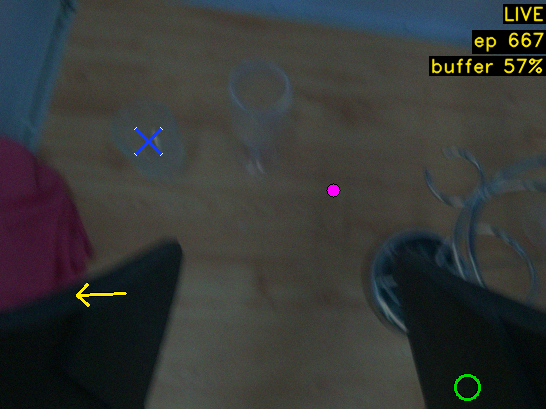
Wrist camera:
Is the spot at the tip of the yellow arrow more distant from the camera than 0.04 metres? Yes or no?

yes

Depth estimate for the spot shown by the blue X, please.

approximately 0.48 metres

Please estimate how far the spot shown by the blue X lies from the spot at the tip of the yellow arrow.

approximately 0.42 metres

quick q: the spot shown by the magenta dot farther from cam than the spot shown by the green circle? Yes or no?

yes

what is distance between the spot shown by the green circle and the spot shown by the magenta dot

approximately 0.44 metres

